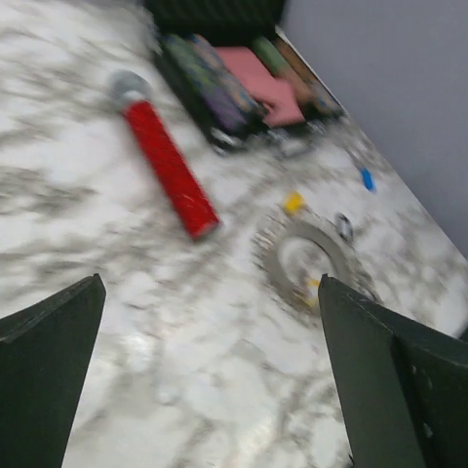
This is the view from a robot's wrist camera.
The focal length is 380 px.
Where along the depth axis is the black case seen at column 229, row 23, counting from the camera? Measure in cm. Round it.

65

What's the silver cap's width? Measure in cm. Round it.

5

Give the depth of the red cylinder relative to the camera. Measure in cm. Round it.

42

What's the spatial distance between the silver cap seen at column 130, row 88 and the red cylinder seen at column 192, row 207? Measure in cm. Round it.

17

